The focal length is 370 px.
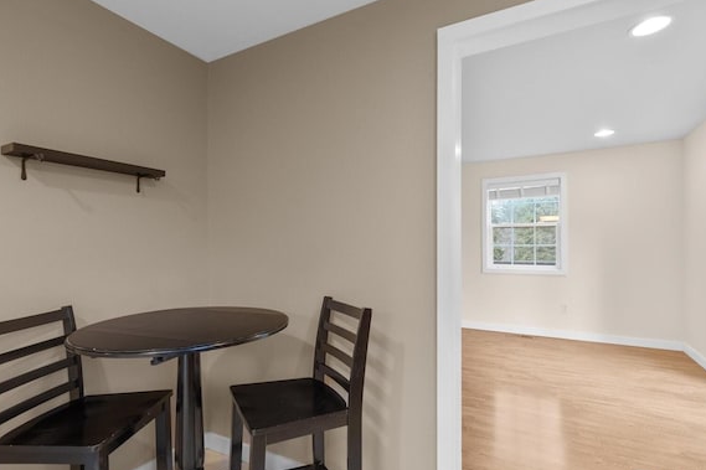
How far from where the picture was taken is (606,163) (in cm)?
487

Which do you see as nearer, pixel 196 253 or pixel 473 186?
pixel 196 253

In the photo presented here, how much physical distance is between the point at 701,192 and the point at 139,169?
5.16m

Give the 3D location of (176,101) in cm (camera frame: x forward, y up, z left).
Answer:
(220, 79, 104)

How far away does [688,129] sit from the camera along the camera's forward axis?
4.12 m

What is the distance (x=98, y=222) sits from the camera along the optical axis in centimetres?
182

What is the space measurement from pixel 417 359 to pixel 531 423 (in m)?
1.58

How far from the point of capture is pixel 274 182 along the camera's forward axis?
2137mm

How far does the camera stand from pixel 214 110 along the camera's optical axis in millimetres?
2365

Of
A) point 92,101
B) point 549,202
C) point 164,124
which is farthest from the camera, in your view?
point 549,202

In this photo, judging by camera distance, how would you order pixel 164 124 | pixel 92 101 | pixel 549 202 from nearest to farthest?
pixel 92 101 → pixel 164 124 → pixel 549 202

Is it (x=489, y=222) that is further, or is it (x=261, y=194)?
(x=489, y=222)

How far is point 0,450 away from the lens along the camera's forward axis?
1165 millimetres

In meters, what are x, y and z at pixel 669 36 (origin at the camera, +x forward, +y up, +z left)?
(2.25, 1.17, -1.87)

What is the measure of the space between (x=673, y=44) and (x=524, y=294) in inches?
145

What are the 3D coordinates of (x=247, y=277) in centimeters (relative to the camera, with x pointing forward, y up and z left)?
(222, -25, 63)

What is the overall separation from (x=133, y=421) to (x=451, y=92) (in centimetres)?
181

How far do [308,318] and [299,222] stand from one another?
521 mm

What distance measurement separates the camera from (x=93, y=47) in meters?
1.80

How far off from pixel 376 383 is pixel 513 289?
4277 mm

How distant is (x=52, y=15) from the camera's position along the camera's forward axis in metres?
1.64

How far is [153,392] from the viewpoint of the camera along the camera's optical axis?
1.59 meters

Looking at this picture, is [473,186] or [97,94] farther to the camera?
[473,186]
